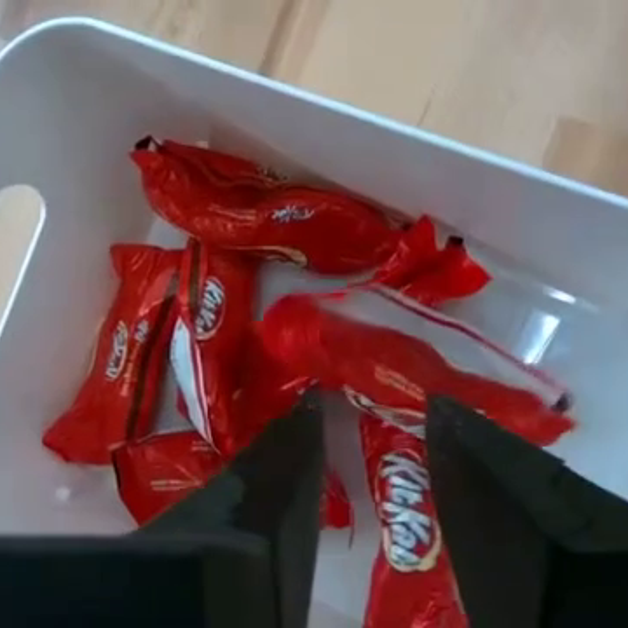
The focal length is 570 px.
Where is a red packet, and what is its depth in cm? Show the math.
Position in the image: (107, 417)
Opposite edges: (87, 463), (163, 251)
Size in pixels = √((163 - 87)² + (463 - 251)²) = 225 px
True size ≈ 7.5 cm
Distance from the camera = focal length · true size / size in pixels = 570 · 7.5 / 225 = 19.0 cm
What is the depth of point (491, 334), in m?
0.18
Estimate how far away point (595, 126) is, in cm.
17.9
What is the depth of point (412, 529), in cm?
15.4
